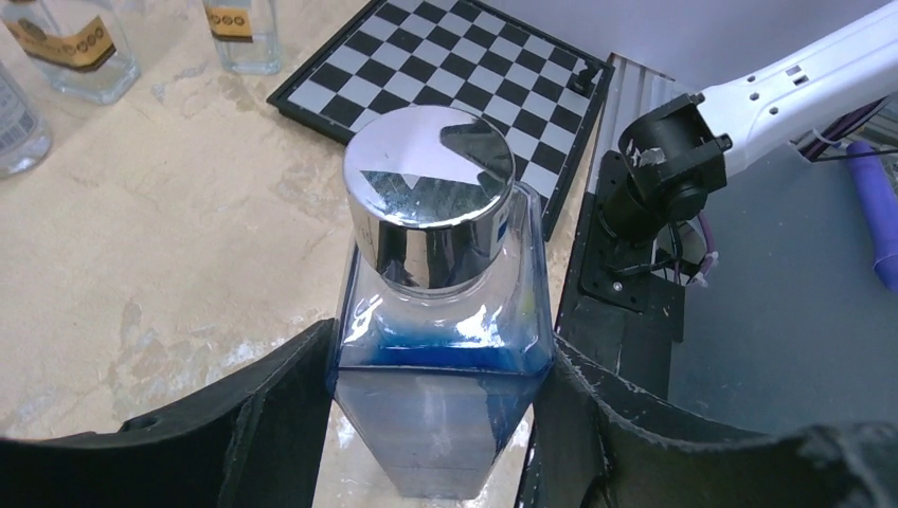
- the silver cap seen at column 428, row 163 measured width: 29 mm
- the bottle seen at column 444, row 357 to the silver cap seen at column 428, row 163 straight line: 42 mm
